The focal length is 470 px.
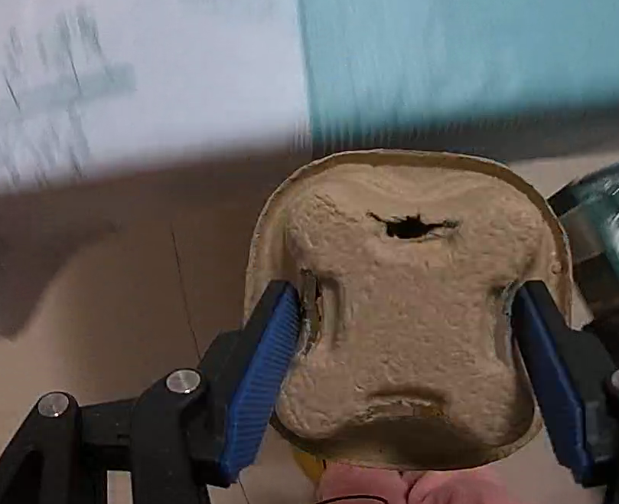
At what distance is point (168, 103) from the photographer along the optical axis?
189 millimetres

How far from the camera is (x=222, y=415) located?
8.4 cm

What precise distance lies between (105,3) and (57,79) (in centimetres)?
4.4

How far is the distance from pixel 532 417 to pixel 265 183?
0.153 m

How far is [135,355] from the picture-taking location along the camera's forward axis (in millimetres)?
876

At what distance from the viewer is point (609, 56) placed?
19.5 cm

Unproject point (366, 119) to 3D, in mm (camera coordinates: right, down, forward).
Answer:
(23, -55, 190)

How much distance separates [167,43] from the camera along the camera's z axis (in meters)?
0.192

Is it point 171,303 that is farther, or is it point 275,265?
point 171,303

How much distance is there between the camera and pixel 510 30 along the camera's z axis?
19.5 centimetres

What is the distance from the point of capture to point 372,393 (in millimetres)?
107

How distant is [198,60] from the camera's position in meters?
0.191

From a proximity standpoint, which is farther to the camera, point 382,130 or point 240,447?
point 382,130

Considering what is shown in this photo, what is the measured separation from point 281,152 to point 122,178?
0.072m

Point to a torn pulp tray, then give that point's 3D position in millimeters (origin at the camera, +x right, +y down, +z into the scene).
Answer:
[407, 317], at (22, 16, 108)

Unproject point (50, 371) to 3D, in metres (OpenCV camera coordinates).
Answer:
(-0.553, 0.269, 0.864)

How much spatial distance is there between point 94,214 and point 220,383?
157mm

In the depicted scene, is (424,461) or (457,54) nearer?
(424,461)
